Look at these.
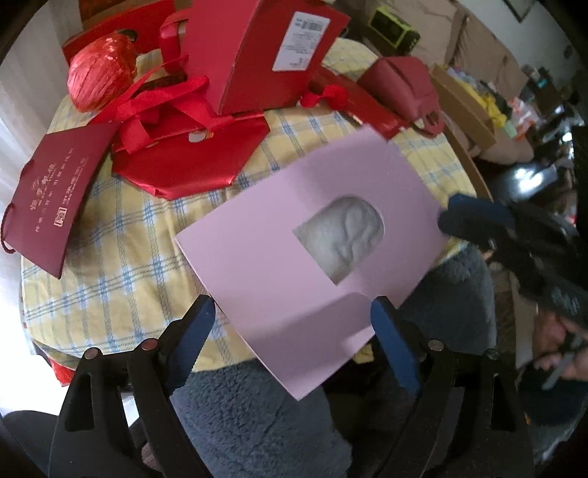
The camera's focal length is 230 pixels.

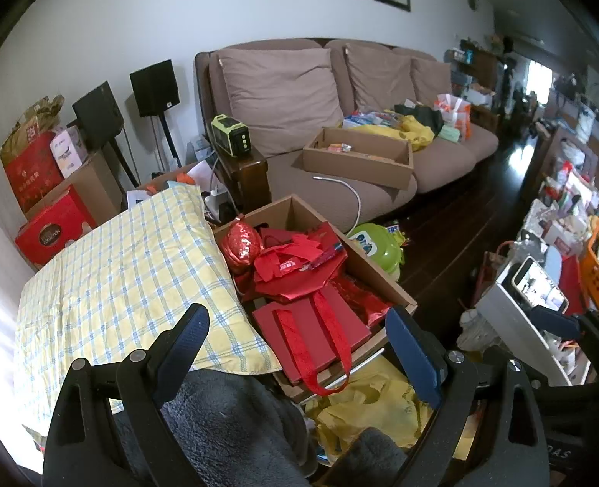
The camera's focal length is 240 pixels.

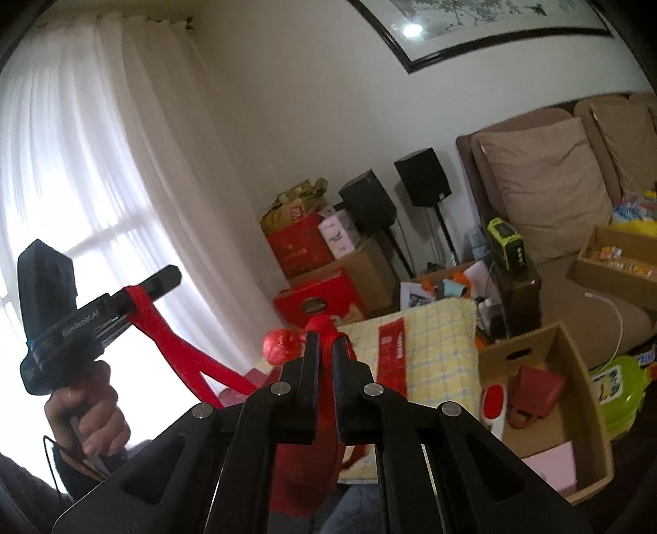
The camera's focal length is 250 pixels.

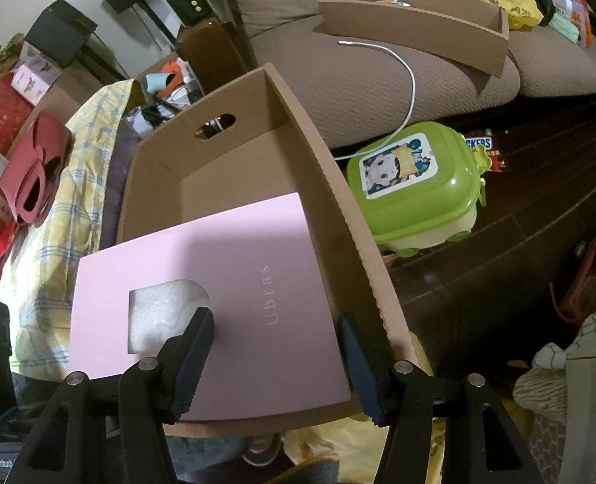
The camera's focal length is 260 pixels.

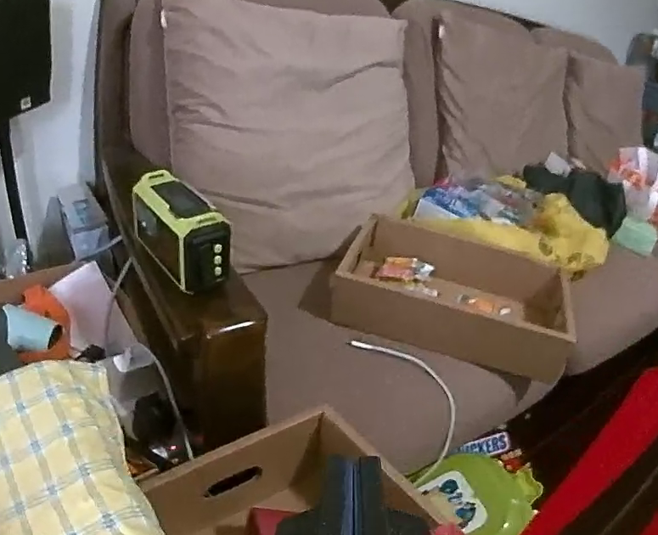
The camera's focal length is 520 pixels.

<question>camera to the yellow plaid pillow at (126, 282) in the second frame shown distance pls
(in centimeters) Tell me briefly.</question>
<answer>That's 30.3 cm.</answer>
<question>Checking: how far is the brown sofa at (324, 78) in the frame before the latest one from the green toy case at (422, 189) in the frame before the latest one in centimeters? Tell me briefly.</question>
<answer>approx 25.1 cm</answer>
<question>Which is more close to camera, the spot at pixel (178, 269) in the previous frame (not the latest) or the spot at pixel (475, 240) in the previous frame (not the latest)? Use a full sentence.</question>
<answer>Pretty sure it's the spot at pixel (178, 269) in the previous frame (not the latest).</answer>
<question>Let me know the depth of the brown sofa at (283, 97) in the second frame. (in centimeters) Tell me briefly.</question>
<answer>83.7 cm.</answer>
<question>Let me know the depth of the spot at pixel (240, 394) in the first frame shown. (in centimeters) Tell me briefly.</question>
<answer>About 12.8 cm from the camera.</answer>
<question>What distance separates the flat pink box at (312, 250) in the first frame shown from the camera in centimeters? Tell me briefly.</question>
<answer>It's about 12.6 cm away.</answer>
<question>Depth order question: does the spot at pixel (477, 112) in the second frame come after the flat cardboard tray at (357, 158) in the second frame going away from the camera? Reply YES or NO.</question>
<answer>YES</answer>
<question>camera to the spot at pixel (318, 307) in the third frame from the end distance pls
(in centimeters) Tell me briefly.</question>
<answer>Estimated at 99.7 cm.</answer>
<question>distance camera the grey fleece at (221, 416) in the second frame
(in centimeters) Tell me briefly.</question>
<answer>It's 18.2 cm away.</answer>
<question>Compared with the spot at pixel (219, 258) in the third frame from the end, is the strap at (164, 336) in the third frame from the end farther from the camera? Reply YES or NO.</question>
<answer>NO</answer>
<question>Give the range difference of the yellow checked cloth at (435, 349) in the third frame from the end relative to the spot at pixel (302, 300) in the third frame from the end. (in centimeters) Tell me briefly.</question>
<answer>Something like -57.2 cm.</answer>
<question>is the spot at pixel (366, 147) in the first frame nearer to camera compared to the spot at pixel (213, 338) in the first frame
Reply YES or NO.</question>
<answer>NO</answer>
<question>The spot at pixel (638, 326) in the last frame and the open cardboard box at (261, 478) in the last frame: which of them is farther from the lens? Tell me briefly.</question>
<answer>the spot at pixel (638, 326) in the last frame</answer>
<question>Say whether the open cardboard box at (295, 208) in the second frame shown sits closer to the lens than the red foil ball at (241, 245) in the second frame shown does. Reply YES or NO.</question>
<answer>NO</answer>
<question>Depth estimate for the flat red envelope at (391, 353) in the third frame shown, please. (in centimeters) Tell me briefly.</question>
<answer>Its depth is about 48.2 cm.</answer>
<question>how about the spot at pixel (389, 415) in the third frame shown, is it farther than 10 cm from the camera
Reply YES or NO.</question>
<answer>NO</answer>
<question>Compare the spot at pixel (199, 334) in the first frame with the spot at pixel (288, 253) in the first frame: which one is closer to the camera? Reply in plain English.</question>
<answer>The spot at pixel (199, 334) in the first frame, it seems.</answer>
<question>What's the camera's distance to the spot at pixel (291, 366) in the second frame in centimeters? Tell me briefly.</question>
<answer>26.8 cm or so.</answer>
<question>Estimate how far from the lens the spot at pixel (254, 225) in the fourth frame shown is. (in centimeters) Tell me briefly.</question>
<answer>I'd say 14.4 cm.</answer>
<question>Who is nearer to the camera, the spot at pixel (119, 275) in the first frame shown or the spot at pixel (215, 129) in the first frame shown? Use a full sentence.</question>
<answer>I'd say the spot at pixel (119, 275) in the first frame shown.</answer>
